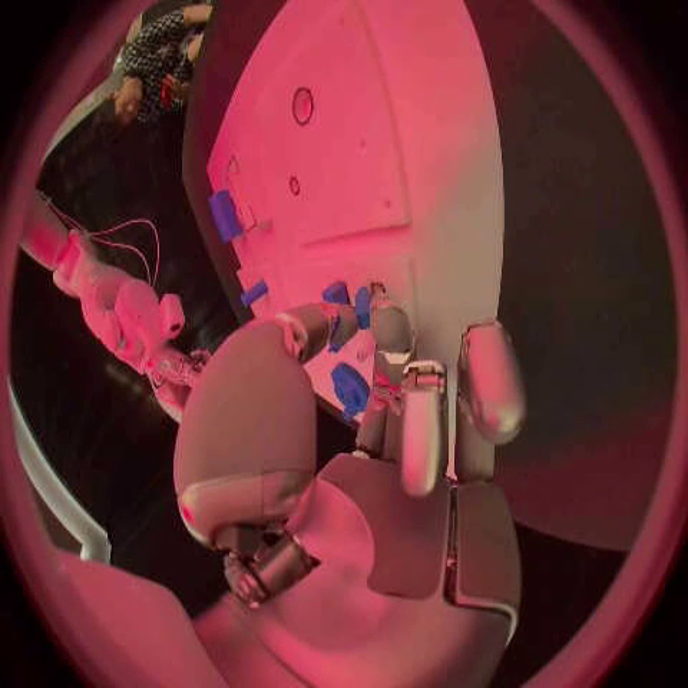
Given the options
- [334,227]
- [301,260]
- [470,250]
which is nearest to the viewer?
[470,250]

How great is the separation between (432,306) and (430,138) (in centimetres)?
8.0

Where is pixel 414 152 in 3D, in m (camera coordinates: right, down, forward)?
(0.036, -0.080, 0.079)

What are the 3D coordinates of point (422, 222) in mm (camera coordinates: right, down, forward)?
(43, -55, 97)

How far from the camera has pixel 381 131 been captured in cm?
7.7

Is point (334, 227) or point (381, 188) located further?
point (334, 227)

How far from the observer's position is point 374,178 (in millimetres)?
94

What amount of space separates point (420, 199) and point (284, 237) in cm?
14.1

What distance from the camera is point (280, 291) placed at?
9.70 inches

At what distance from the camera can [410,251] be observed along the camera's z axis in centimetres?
11.1

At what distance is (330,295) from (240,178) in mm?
159

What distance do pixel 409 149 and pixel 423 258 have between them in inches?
2.02

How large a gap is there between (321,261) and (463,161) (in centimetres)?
12.5

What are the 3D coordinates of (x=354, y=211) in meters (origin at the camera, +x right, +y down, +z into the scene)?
(0.005, -0.068, 0.113)

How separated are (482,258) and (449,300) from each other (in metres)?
0.030

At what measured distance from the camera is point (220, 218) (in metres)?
0.222

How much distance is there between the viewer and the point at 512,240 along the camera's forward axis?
70 millimetres

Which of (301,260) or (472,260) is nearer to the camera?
(472,260)

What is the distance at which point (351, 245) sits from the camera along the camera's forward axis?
0.136 m

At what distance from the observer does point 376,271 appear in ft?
0.424

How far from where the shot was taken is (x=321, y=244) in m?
0.155

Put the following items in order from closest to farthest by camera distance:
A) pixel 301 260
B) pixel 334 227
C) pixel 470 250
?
pixel 470 250
pixel 334 227
pixel 301 260

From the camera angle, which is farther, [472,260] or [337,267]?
[337,267]
